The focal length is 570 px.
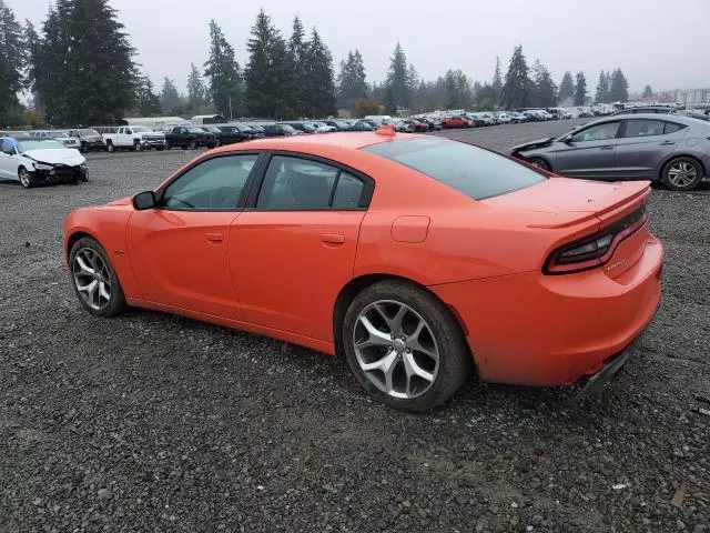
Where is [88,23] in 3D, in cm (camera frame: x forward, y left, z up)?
(6081, 2837, 2577)

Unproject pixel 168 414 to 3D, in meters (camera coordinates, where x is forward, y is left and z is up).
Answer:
(3.30, 1.08, -0.85)

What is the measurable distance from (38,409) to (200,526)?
1.64 meters

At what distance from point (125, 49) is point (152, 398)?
2698 inches

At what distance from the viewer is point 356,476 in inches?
106

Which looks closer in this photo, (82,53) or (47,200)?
(47,200)

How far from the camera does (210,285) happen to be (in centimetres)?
394

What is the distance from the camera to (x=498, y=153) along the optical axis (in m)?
4.27

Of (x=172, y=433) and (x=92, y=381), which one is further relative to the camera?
(x=92, y=381)

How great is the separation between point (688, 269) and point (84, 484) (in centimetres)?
546

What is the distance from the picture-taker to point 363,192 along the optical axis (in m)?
3.25

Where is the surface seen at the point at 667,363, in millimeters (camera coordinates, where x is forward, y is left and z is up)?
(3566, -1947, -605)

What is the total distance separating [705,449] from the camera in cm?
272

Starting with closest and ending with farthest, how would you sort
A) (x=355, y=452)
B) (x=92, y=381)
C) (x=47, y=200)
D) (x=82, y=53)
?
(x=355, y=452), (x=92, y=381), (x=47, y=200), (x=82, y=53)

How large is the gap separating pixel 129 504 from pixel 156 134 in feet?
125

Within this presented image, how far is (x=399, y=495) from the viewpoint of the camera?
254 centimetres

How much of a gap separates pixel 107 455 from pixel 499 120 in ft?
213

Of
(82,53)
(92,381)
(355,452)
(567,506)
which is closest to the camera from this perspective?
(567,506)

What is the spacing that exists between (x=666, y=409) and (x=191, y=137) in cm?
3675

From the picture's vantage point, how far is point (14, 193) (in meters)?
15.8

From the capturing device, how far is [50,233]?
30.4 feet

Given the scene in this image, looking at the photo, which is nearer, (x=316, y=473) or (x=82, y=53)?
(x=316, y=473)

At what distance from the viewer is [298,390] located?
3.51 metres
